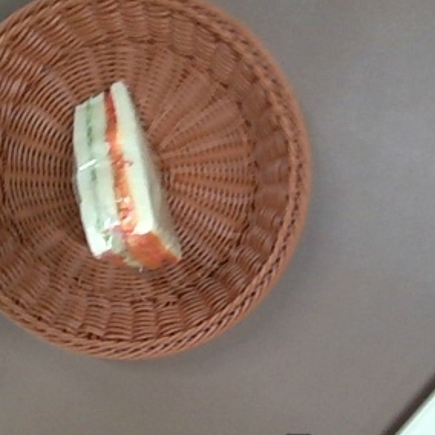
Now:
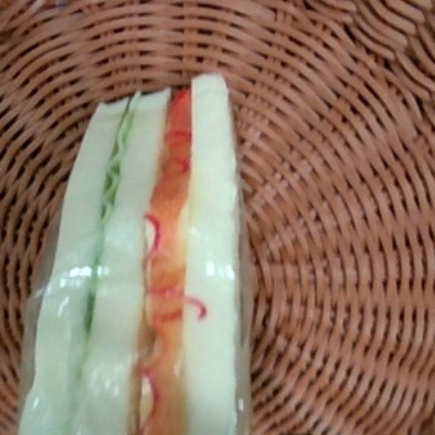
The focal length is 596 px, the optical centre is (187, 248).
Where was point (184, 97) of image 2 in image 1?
[108, 94]
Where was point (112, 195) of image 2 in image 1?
[90, 137]
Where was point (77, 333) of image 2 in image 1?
[91, 182]
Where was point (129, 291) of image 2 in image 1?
[105, 164]
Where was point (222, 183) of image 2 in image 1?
[129, 121]
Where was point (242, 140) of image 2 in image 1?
[139, 104]
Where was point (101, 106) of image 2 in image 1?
[76, 105]
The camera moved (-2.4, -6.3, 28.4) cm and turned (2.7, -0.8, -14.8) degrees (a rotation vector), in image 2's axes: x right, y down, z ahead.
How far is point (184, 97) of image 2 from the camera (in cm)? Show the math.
Same point in image 1: (108, 94)
Lens distortion: small
Corrected for the turn = (108, 94) rotated by (-2.7, 0.8, 14.8) degrees = (155, 110)
Disparity in x = 155 - 184 = -29 px
Pixels from centre = 155 - 187 = -32 px
Depth = (focal length * move right - pixels from centre * move ahead) / disparity = (596 * (-2.4) - (-32) * 28.4) / (-29) = (-1430.4 - (-908.8)) / (-29) = -521.6 / (-29) = 18.0 cm
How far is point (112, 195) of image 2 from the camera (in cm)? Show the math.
Same point in image 1: (90, 137)
Lens distortion: small
Corrected for the turn = (90, 137) rotated by (-2.7, 0.8, 14.8) degrees = (127, 146)
Disparity in y = 146 - 195 = -49 px
Pixels from centre = 146 - 248 = -102 px
Depth = (focal length * move down - pixels from centre * move ahead) / disparity = (596 * (-6.3) - (-102) * 28.4) / (-49) = (-3754.8 - (-2896.8)) / (-49) = -858 / (-49) = 17.5 cm
